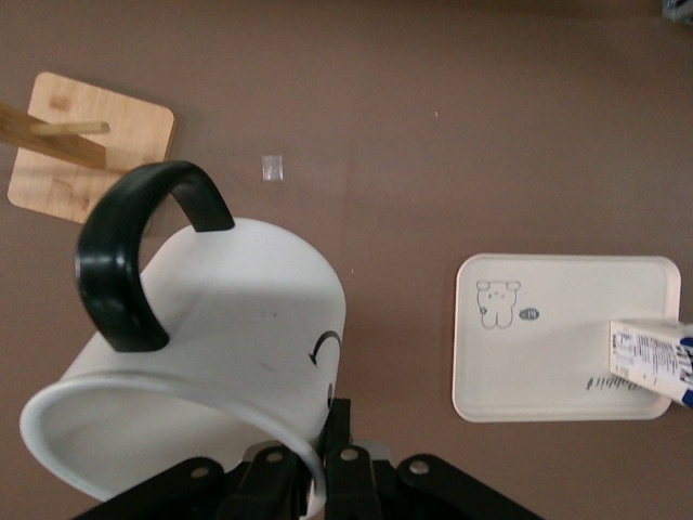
Prompt: So how far away from us is the point at 55,372 in this picture?
Response: The depth of the point at 55,372 is 509 millimeters.

Prompt: does the camera sit more than 1200 millimeters from the point at 430,31
(Y/N)
Response: N.

Prompt: Which one is farther, camera-wise: the point at 66,246 or the point at 116,304?
Response: Of the pair the point at 66,246 and the point at 116,304, the one farther out is the point at 66,246.

Prompt: Compute the depth of the point at 144,463 in camera coordinates.
Response: The depth at the point at 144,463 is 159 millimeters.

Prompt: From where this photo was taken, how far away is the point at 302,83?
Response: From where the picture was taken, the point at 302,83 is about 513 millimeters away.

Prompt: Let me know the depth of the point at 461,419.
Response: The point at 461,419 has a depth from the camera of 549 millimeters.

